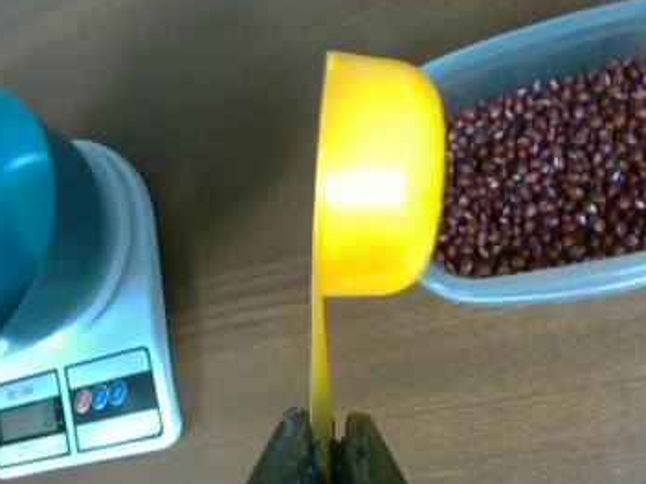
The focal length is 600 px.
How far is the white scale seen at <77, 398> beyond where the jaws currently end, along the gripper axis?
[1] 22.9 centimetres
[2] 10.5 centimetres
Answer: 1
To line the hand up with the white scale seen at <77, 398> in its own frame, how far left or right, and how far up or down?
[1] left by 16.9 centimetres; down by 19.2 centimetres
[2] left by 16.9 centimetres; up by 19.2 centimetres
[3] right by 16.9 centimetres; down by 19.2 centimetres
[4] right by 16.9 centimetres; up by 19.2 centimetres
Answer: 1
